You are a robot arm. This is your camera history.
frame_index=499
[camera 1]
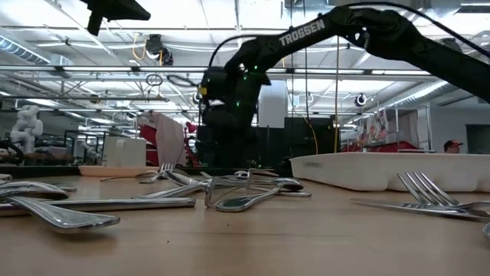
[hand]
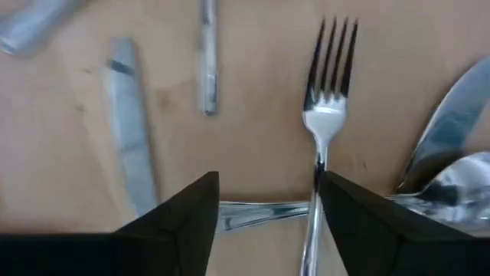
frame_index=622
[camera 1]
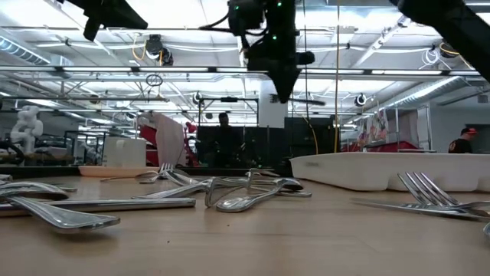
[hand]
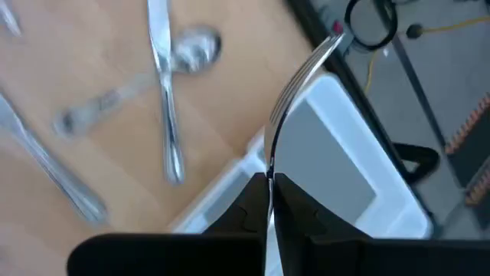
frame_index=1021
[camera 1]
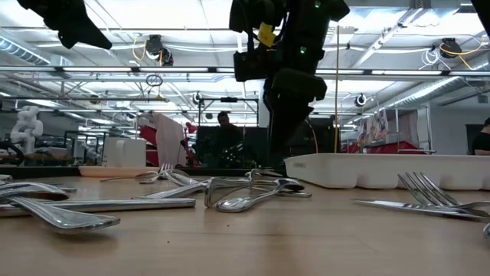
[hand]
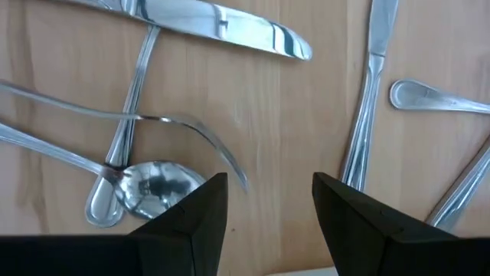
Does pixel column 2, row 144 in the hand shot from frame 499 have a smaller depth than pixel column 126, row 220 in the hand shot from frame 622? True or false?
True.
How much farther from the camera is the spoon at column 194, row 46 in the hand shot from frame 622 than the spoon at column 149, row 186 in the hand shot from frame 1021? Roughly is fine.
111 millimetres.
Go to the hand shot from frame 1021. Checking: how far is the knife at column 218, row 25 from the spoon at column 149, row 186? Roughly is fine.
100 millimetres.
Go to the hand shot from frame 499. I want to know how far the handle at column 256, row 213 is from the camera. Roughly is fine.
131 millimetres.
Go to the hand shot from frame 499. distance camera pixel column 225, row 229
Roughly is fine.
134 millimetres.
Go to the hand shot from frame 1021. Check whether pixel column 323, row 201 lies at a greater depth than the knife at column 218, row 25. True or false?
False.
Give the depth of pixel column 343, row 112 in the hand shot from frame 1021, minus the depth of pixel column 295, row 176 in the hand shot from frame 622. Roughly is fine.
-143 millimetres.
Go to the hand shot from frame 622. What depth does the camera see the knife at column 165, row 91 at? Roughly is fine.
246 millimetres.
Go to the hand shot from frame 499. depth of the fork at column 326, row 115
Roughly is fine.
121 millimetres.
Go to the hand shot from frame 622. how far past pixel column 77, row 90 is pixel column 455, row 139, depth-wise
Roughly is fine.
1721 millimetres.
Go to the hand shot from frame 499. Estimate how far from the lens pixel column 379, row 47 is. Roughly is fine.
114 millimetres.
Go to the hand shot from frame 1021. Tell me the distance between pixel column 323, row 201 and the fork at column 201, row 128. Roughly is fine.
85 millimetres.
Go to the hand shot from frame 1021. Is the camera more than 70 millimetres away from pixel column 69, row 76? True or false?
True.
